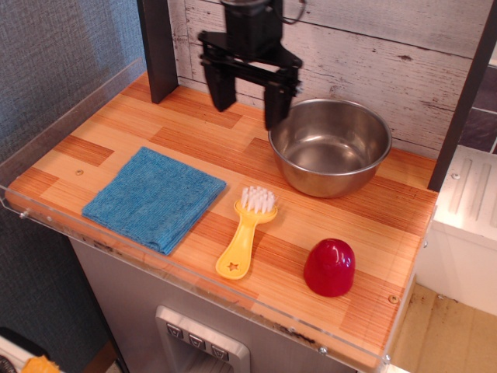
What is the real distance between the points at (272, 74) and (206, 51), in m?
0.068
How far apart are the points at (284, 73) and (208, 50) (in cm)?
7.7
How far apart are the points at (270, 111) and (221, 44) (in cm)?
6.9
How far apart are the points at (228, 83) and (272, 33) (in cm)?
6.8
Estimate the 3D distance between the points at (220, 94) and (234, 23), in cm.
7.7
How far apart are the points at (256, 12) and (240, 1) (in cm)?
1.6
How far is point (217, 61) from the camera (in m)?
0.412
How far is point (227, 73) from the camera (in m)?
0.415
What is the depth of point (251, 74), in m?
0.398
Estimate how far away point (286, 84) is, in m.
0.381
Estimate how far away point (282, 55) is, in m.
0.378
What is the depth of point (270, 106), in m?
0.393
